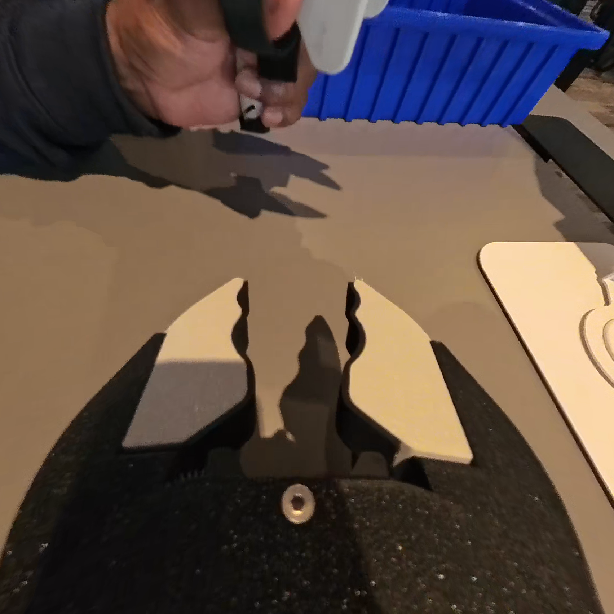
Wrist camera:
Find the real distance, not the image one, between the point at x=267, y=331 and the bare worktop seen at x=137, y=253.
11.1 cm
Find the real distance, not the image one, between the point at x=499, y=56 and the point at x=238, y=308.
41.9 cm
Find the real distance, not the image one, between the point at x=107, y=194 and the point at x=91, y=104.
6.6 cm
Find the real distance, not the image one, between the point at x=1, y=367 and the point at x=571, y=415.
33.0 cm
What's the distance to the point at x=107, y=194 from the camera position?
22.5 cm
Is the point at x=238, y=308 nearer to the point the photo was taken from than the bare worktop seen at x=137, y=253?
yes
